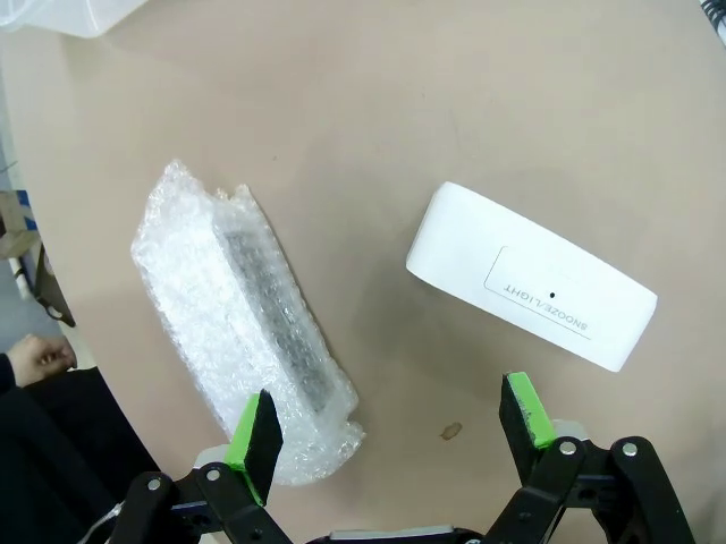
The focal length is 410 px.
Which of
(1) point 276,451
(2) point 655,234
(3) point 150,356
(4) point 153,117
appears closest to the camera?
(1) point 276,451

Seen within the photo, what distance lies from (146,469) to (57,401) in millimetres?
129

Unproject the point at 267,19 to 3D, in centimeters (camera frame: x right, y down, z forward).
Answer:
(-6.6, -17.7, 24.0)

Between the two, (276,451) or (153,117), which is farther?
(153,117)

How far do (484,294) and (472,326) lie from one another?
0.258ft

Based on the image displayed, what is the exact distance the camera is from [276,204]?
0.258m

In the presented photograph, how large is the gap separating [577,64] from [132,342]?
0.384 m

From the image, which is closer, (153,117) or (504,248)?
(504,248)

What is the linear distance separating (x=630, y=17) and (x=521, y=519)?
0.325 m

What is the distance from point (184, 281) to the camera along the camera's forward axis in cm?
18.7

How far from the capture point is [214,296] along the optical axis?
18.9cm

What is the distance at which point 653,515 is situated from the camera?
62mm

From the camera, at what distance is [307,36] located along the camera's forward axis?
24.0 centimetres

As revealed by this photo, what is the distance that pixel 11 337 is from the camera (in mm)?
1406

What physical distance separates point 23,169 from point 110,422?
28.9 centimetres

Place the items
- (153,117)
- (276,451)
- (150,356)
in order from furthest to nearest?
(150,356), (153,117), (276,451)

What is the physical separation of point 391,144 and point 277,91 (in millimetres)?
84

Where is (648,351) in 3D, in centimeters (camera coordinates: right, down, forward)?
(20.9, 5.6, 24.6)

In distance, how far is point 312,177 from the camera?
0.253m

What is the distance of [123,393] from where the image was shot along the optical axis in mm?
292

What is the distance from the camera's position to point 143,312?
278mm

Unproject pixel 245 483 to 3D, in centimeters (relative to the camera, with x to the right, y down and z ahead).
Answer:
(-3.3, 5.9, 10.3)

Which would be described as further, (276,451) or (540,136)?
(540,136)
